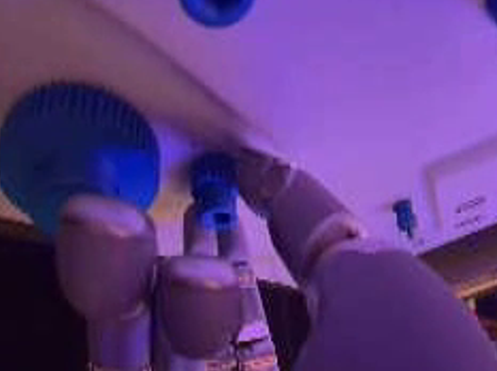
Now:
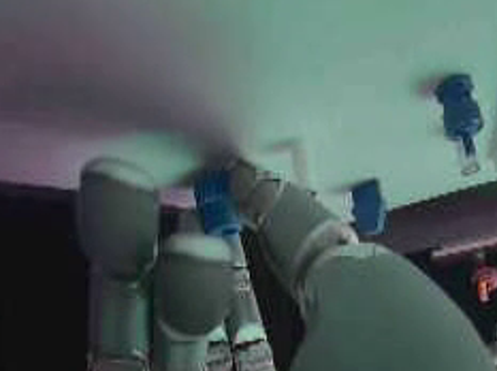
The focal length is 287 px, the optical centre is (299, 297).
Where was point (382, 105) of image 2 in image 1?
[365, 217]
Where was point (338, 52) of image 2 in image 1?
[343, 201]
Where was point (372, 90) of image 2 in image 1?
[359, 212]
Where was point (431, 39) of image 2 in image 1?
[386, 190]
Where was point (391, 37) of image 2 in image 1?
[367, 193]
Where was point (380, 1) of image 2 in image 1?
[361, 183]
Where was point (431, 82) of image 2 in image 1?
[389, 204]
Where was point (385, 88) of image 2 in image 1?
[365, 210]
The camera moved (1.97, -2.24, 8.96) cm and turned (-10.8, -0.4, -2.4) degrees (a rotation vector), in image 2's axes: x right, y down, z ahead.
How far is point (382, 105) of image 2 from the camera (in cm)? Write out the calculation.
Same point in image 1: (365, 217)
Lens distortion: too large to triangulate
Estimated depth ≈ 9.3 cm
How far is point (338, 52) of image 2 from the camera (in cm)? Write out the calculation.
Same point in image 1: (343, 201)
Lens distortion: too large to triangulate
Estimated depth ≈ 6.7 cm
